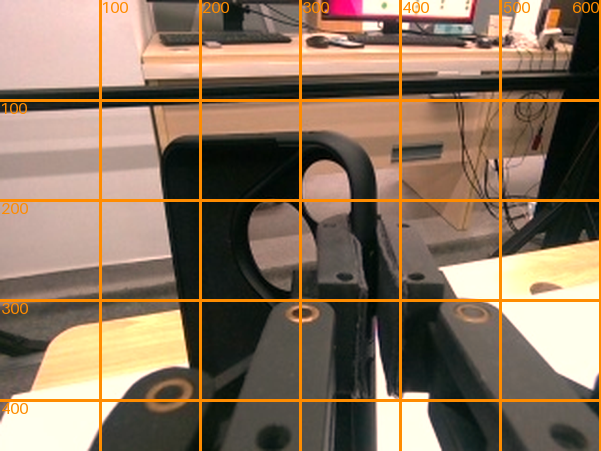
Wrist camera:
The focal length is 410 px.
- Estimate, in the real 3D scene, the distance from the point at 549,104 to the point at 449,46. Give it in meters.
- 0.47 meters
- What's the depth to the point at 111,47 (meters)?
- 1.11 meters
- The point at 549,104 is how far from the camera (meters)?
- 1.56 meters
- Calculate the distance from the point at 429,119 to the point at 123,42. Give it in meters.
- 1.02 meters
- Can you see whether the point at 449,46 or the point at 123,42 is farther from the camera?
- The point at 449,46
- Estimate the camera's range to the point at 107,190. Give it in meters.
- 1.32 meters
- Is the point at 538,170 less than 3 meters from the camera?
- Yes
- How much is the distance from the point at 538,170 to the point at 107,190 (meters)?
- 1.74 meters
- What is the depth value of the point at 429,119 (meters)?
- 1.48 meters
